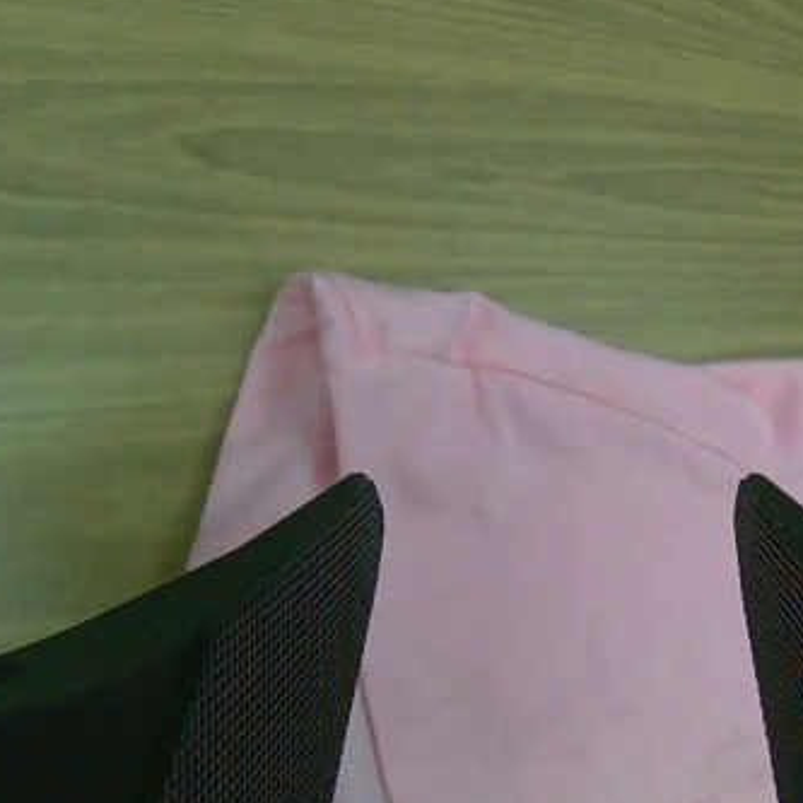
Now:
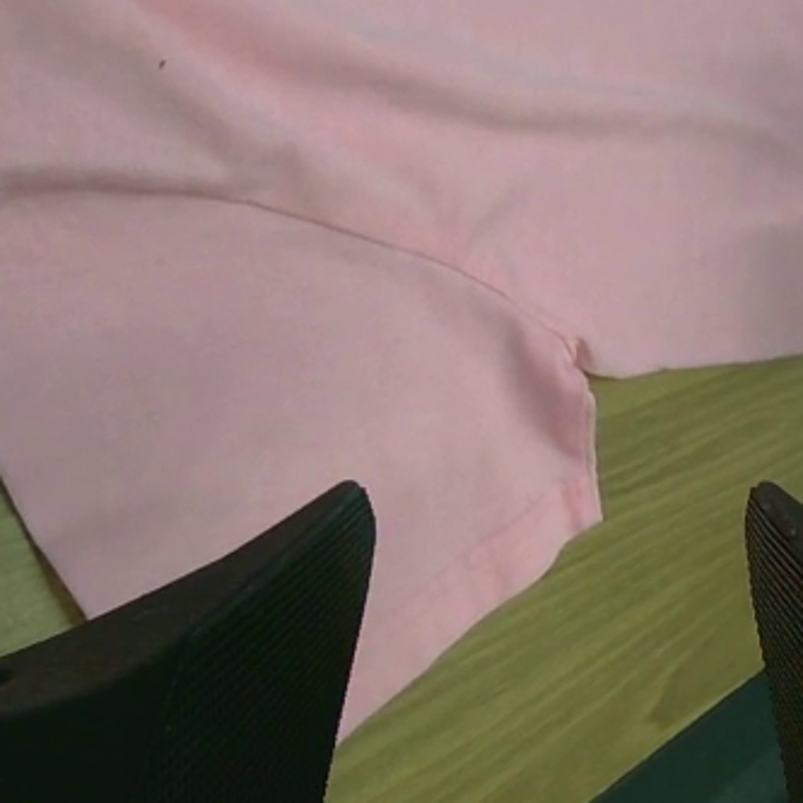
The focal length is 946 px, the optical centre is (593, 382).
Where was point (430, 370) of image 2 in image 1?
out of view
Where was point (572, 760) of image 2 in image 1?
out of view
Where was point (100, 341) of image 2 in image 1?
out of view
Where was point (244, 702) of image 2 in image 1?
on the gripper
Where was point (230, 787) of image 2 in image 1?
on the gripper
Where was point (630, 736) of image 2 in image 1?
out of view
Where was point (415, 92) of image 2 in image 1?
out of view
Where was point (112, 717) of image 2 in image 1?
on the gripper
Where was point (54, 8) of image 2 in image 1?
out of view
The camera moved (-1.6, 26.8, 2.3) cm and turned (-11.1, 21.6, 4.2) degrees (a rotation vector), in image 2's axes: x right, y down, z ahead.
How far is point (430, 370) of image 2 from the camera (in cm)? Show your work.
In image 1: out of view, so can't triangulate
Estimated depth ≈ 30.1 cm
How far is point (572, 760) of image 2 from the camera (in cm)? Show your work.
In image 1: out of view, so can't triangulate
Estimated depth ≈ 35.0 cm
